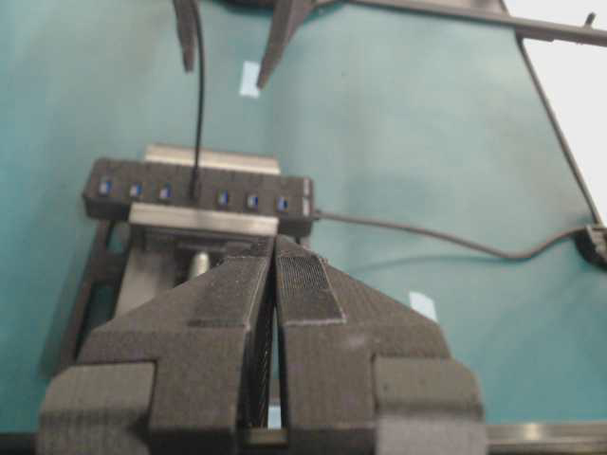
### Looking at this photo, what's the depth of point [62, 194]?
0.476 m

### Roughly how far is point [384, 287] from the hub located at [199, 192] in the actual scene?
0.156 m

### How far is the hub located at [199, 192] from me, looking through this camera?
0.420 m

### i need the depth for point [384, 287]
0.457 m

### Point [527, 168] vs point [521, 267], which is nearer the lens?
Point [521, 267]

